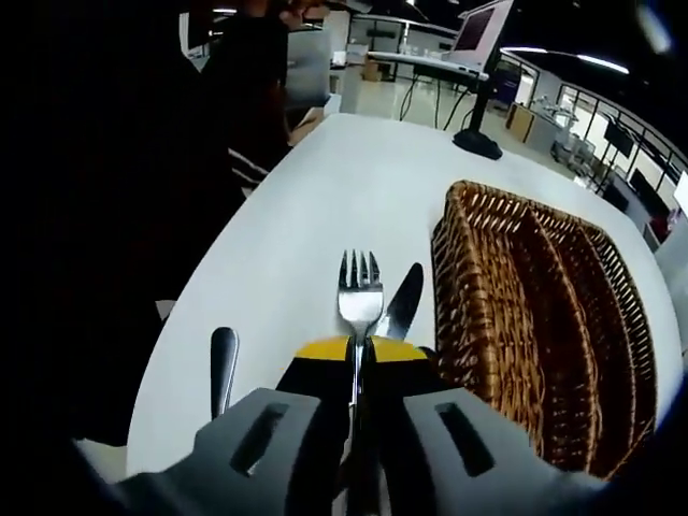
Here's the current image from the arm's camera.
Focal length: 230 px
### I want to know how far the basket located at (538, 312) is from the surface at (269, 346).
0.190 m.

### Checking: how far is the basket located at (538, 312) from my camera right now?
0.125 m.

### Find the distance between the fork located at (360, 296) and the surface at (380, 226).
0.078 m.

